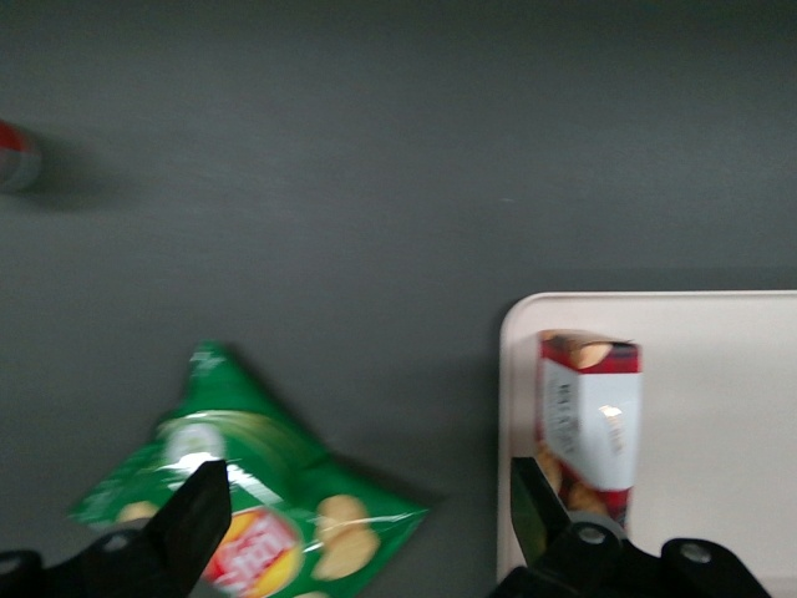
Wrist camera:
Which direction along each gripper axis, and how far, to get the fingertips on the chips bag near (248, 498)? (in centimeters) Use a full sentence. The TCP reaches the chips bag near (248, 498) after a tool-frame translation of 8.7 cm to the left, 9.7 cm down and 13.5 cm forward.
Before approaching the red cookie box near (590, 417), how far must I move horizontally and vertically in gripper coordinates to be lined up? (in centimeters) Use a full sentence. To line the gripper up with the red cookie box near (590, 417) in its own frame, it should move 12.9 cm to the right and 3.8 cm down.
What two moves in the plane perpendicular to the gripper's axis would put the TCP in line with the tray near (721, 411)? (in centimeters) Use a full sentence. The in-plane displacement from the gripper axis to the tray near (721, 411) amounts to 27.7 cm to the right and 7.3 cm down.
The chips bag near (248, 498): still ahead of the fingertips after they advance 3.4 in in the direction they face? Yes.
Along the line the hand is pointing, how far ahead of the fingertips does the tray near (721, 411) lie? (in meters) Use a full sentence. Ignoring sideways offset, the tray near (721, 411) is ahead of the fingertips along the gripper's pointing direction by 0.221 m.
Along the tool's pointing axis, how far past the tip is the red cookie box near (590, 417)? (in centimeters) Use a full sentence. Along where the gripper points, the separation between its tips and the red cookie box near (590, 417) is 12.7 cm.
